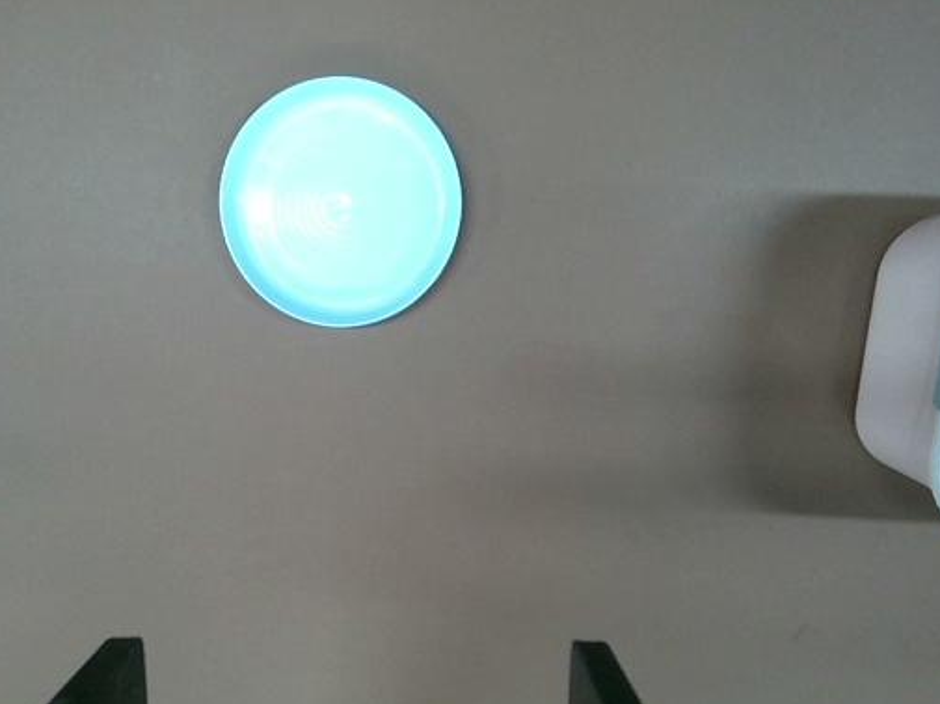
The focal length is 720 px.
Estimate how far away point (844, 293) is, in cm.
56.6
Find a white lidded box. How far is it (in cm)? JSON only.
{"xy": [937, 371], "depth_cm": 46.3}
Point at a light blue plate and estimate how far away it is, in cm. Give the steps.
Pixel: (339, 203)
Edge pixels: (340, 77), (340, 326)
Size in pixels = 326 - 77 = 249 px
True size ≈ 18.6 cm
Depth = focal length × true size / size in pixels = 720 × 18.6 / 249 = 53.8 cm
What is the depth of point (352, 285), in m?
0.573
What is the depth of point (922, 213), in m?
0.553
